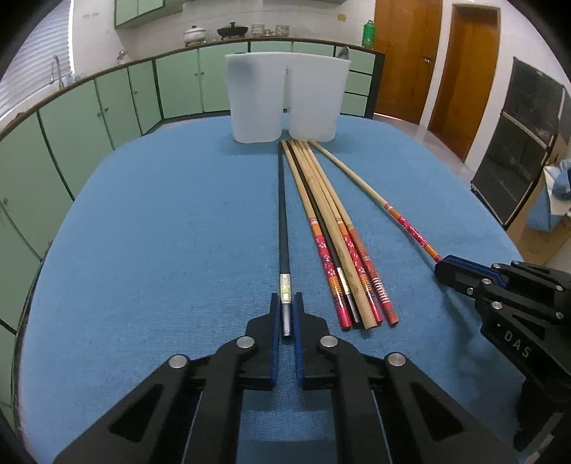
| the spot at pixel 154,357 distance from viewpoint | 10cm |
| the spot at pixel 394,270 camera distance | 15cm |
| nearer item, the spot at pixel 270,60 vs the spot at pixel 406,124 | the spot at pixel 270,60 |
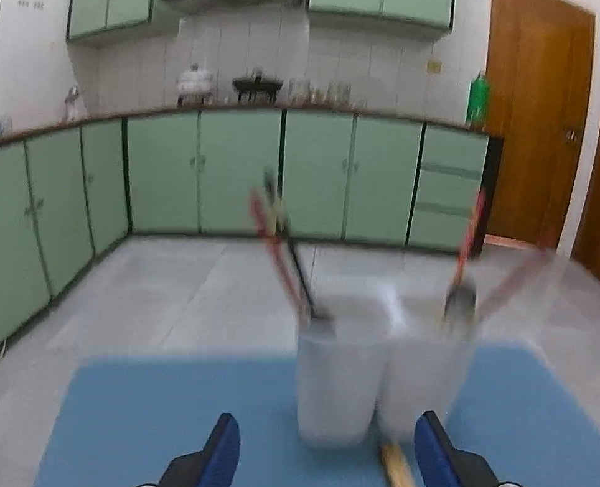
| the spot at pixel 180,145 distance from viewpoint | 202cm |
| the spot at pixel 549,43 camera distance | 201cm |
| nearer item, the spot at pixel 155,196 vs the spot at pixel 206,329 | the spot at pixel 206,329 |
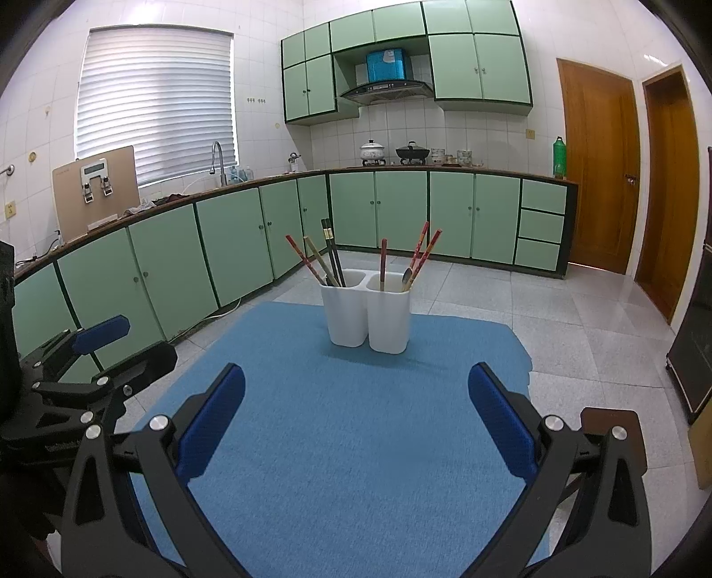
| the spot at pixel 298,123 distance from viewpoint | 247cm |
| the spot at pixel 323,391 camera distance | 39cm |
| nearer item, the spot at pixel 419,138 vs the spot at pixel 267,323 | the spot at pixel 267,323 |
